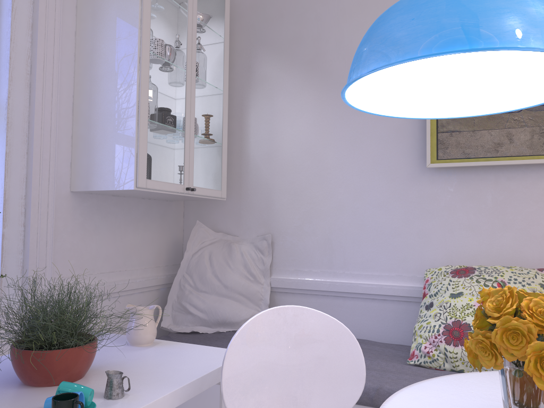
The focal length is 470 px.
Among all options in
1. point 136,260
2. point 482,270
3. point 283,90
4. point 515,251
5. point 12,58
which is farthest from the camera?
point 283,90

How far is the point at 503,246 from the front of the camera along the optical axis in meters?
2.33

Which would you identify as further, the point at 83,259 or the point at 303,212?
the point at 303,212

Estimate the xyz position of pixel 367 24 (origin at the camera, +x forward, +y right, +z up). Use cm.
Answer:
(267, 54, 102)

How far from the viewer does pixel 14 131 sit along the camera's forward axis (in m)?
2.03

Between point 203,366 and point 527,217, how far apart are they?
172 centimetres

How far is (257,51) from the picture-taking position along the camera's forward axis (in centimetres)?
295

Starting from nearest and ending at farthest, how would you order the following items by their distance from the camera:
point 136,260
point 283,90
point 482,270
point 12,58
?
point 12,58 < point 482,270 < point 136,260 < point 283,90

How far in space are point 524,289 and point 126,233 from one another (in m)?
1.99

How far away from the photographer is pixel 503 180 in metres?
2.35

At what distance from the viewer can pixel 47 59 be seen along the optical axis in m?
2.13

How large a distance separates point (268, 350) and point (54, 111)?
153 centimetres

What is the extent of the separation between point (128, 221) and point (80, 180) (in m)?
0.46

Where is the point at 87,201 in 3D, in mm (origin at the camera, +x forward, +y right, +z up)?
(2351, -921, 15)

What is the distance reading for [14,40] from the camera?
2029 mm

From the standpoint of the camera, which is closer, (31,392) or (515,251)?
(31,392)

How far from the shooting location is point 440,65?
1384mm

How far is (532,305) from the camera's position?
0.87 meters

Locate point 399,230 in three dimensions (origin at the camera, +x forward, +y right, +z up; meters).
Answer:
(2.54, 0.69, -0.14)

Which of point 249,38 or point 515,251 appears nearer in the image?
point 515,251

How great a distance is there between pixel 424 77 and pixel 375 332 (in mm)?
1588

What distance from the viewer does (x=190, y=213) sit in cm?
309

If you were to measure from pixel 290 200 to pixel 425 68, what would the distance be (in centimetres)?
151
